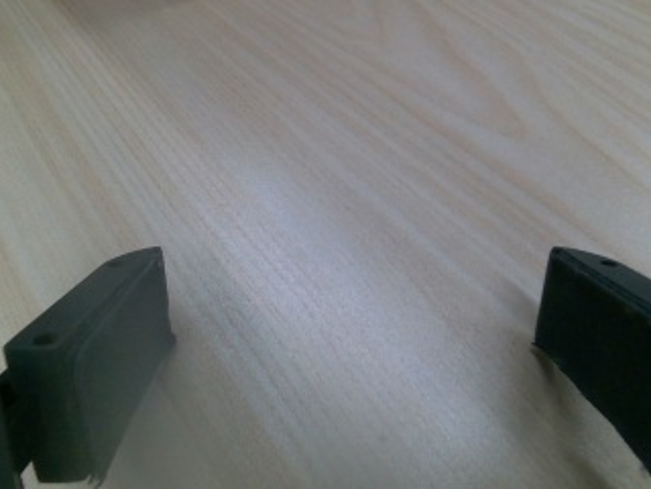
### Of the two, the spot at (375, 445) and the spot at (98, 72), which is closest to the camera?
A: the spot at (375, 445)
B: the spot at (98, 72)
A

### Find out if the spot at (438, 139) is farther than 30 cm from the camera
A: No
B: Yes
A

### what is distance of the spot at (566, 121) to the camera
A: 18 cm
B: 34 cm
A

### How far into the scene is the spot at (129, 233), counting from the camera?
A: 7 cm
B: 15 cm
B

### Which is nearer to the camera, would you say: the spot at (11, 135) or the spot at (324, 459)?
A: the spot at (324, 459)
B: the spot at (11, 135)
A

